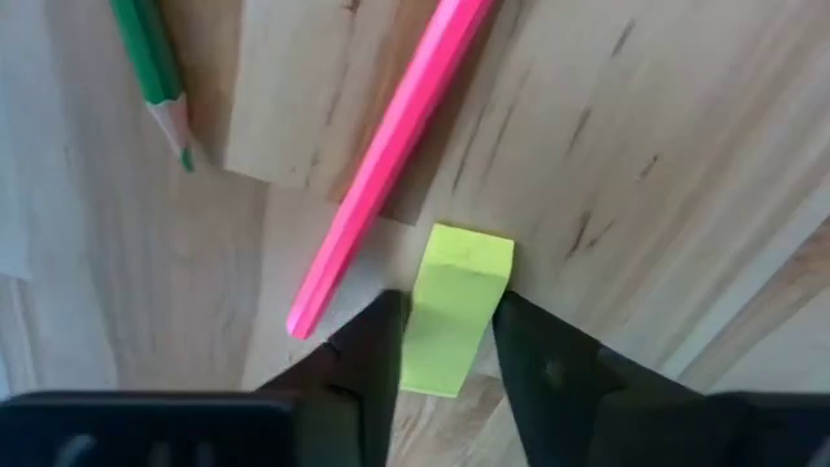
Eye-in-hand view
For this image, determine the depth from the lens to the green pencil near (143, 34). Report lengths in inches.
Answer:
Around 3 in
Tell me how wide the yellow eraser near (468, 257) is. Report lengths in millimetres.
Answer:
Around 18 mm
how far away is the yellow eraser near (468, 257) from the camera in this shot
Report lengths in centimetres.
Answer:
Around 9 cm
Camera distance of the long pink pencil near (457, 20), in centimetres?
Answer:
Around 7 cm
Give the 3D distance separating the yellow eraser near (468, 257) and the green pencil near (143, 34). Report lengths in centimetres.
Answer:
Around 7 cm
